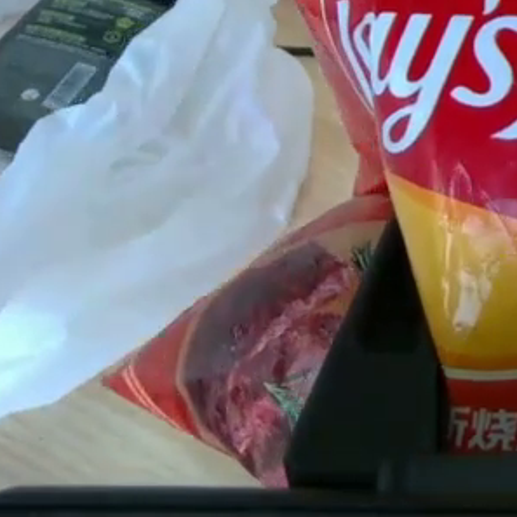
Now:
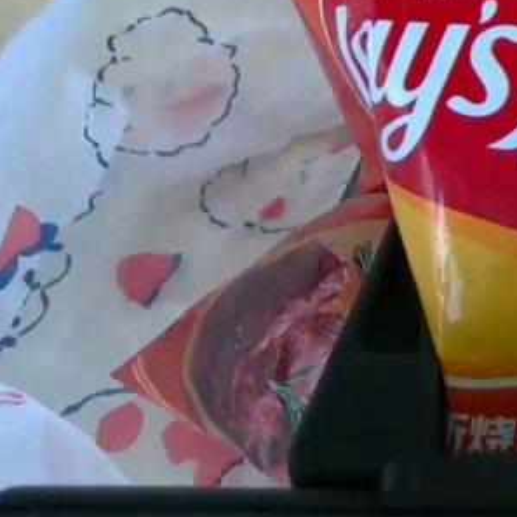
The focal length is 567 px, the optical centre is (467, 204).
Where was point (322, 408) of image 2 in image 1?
on the gripper
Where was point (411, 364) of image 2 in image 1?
on the gripper
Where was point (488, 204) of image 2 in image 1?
moved
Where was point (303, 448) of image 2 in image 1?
on the gripper
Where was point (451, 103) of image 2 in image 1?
moved
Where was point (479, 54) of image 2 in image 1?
moved
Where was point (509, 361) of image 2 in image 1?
moved
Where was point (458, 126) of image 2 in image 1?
moved
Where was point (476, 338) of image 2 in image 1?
moved
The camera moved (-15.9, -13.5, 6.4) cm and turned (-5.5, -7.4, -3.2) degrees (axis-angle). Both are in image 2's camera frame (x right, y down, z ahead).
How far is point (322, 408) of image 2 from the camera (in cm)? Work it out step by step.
In image 1: it moves with the camera, so can't triangulate
Estimated depth ≈ 6.7 cm
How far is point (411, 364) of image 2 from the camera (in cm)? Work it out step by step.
In image 1: it moves with the camera, so can't triangulate
Estimated depth ≈ 7.1 cm
